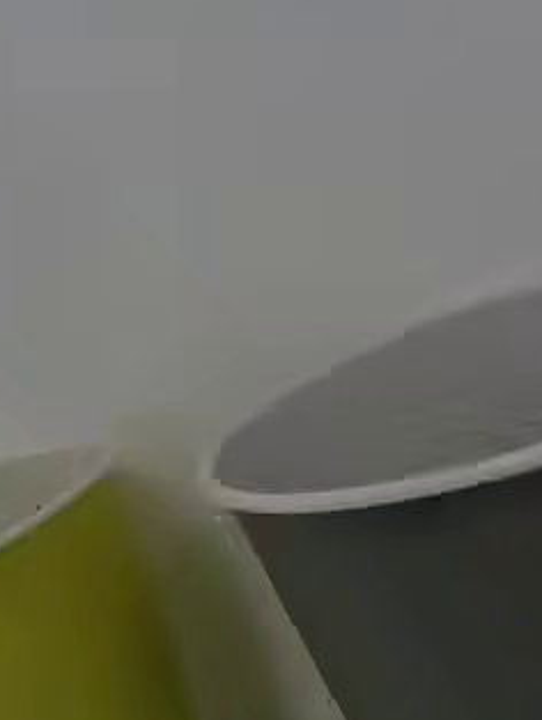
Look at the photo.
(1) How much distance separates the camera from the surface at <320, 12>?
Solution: about 38.3 centimetres
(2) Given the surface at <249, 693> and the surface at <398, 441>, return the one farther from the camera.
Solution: the surface at <249, 693>
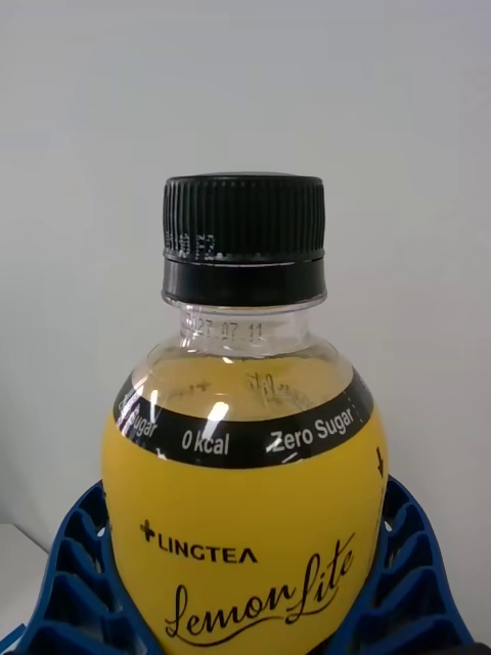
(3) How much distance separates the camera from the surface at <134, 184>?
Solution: about 30.2 centimetres
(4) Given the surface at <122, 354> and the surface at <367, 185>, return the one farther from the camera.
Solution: the surface at <122, 354>
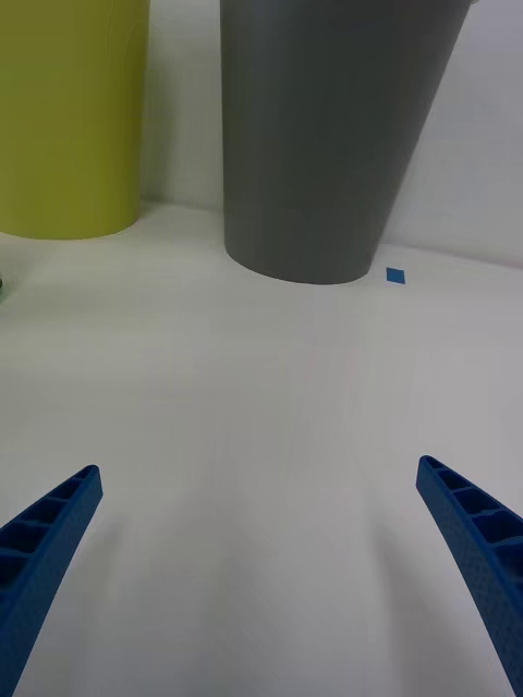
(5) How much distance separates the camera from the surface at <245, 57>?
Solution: about 31.8 centimetres
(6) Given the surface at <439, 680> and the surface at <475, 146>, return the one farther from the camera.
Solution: the surface at <475, 146>
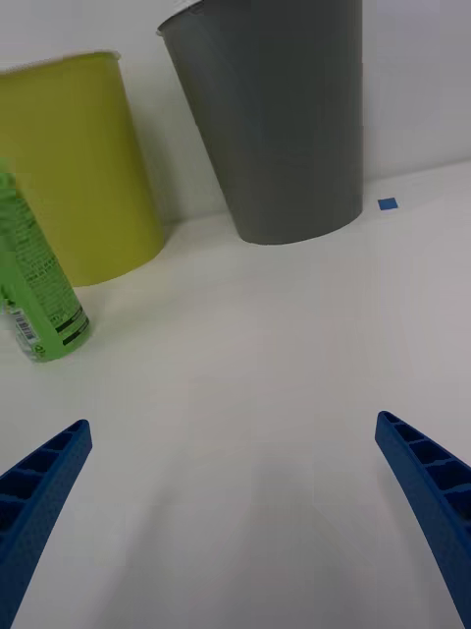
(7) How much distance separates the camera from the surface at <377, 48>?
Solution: about 45.4 centimetres
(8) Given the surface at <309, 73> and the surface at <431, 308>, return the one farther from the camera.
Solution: the surface at <309, 73>
